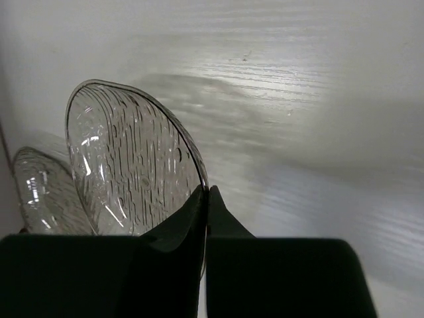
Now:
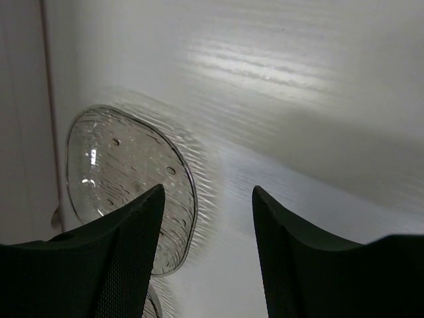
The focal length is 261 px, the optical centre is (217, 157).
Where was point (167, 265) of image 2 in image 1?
hidden
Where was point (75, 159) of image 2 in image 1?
[23, 188]
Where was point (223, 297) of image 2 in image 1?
hidden
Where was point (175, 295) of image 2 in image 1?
hidden
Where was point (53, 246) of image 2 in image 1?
on the gripper
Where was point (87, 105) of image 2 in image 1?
[20, 145]
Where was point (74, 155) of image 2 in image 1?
[21, 184]
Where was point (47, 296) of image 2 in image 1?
on the gripper
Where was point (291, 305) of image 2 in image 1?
on the gripper
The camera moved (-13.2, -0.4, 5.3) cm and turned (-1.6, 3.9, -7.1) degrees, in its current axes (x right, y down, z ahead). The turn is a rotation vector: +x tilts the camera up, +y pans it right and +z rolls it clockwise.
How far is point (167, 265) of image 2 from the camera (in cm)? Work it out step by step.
In image 1: hidden, so can't triangulate
Depth by eye ≈ 24.2 cm
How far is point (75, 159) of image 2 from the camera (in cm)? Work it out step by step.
In image 1: (23, 188)
Lens distortion: small
Without the rotation = (23, 188) rotated by (1.6, -3.9, 7.1) degrees = (-8, 156)
Disparity in x = -8 - 75 = -83 px
Pixels from centre = -8 - 217 = -225 px
Depth = (focal length * move right - pixels from centre * move ahead) / disparity = (261 * (-13.2) - (-225) * 5.3) / (-83) = (-3445.2 - (-1192.5)) / (-83) = -2252.7 / (-83) = 27.1 cm
